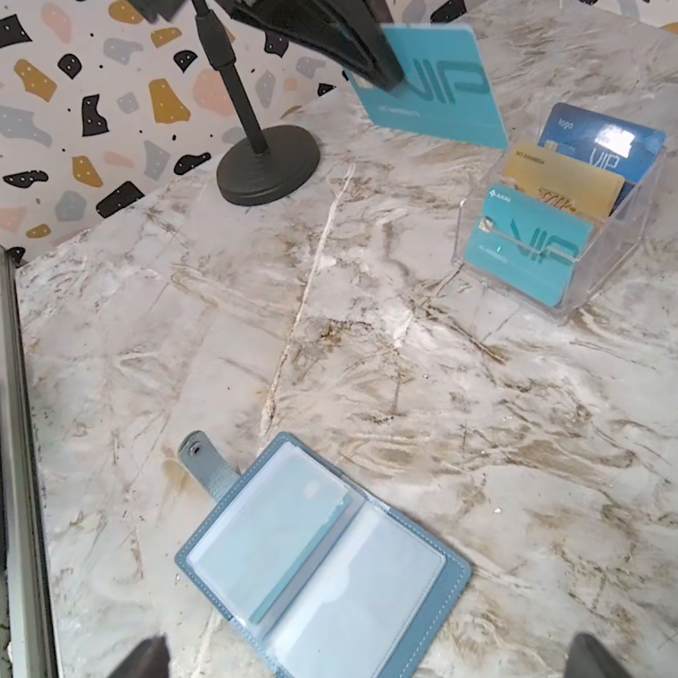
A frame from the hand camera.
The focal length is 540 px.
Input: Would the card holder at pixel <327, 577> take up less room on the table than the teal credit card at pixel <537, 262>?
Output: no
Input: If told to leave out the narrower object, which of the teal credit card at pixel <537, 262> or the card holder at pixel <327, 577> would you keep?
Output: the card holder
